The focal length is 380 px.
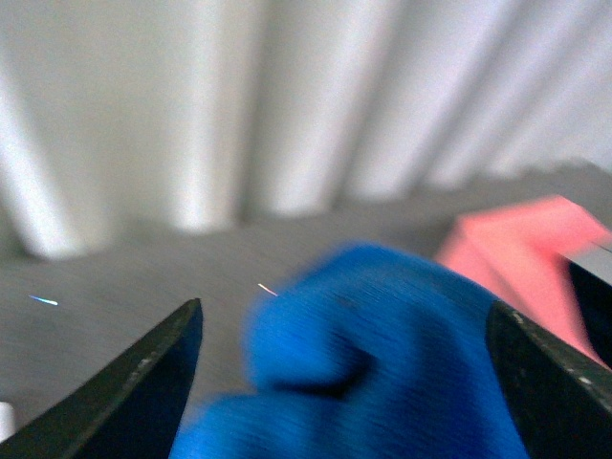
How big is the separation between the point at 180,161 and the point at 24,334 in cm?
24.8

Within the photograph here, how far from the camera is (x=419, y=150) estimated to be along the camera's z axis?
570 mm

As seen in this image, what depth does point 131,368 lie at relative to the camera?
0.239 ft

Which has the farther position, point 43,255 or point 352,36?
point 43,255

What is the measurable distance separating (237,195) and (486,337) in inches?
17.09

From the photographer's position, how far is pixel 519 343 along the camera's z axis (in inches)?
3.40

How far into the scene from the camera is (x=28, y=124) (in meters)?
0.338

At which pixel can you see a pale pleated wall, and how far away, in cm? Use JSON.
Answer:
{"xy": [239, 96], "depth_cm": 39.3}

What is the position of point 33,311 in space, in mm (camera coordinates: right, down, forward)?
(-303, 85, 421)

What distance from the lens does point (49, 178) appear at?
1.261ft

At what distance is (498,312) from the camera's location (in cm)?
9.6

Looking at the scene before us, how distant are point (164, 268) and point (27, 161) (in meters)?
0.195

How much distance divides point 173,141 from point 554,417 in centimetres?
41.4

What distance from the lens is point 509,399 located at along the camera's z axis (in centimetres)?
9.1

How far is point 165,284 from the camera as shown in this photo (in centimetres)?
48.0

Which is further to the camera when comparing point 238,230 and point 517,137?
point 517,137

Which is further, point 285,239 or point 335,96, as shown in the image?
point 285,239

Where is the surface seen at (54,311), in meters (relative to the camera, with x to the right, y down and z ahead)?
(-0.284, 0.086, 0.426)
